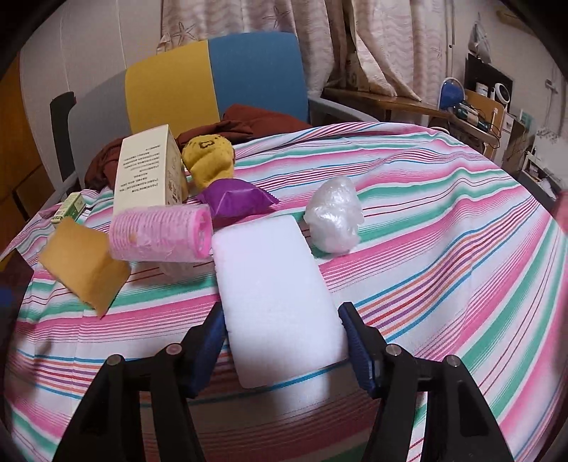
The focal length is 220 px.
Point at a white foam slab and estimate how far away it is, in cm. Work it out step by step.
Location: (273, 295)
Edges: (224, 312), (325, 285)
Size in pixels = √((325 - 224)² + (312 - 285)²) = 105 px
Real size ≈ 5.6 cm
Distance from the camera = focal length × real size / size in pixels = 220 × 5.6 / 105 = 11.7 cm
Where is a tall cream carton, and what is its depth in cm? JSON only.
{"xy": [149, 170], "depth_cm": 14.4}
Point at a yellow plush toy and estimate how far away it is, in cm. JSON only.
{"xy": [209, 160], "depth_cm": 19.1}
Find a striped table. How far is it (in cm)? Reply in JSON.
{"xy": [443, 248], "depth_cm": 14.5}
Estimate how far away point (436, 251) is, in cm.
14.6
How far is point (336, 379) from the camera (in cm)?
9.5
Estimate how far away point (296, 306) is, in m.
0.11
